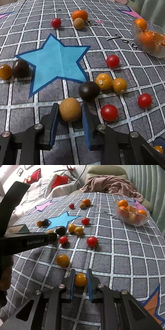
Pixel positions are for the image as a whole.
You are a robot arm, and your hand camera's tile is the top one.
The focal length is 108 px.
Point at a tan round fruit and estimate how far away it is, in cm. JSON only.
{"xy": [70, 109], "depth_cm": 10.6}
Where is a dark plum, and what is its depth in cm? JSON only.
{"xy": [89, 91], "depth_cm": 12.4}
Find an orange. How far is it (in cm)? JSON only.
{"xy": [79, 14], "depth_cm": 21.6}
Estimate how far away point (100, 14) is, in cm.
28.6
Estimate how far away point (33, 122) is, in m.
0.116
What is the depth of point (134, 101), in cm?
13.9
